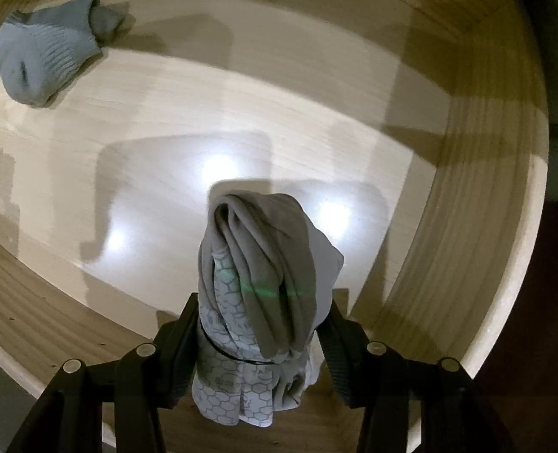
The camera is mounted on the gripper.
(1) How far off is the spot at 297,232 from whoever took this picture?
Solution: 0.084 m from the camera.
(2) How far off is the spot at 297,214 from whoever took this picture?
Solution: 0.088 m from the camera.
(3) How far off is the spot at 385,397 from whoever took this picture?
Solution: 0.053 m from the camera.
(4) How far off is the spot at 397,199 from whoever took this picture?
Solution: 0.135 m from the camera.
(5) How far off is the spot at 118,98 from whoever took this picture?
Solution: 0.117 m from the camera.
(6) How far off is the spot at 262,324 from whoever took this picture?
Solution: 0.077 m from the camera.
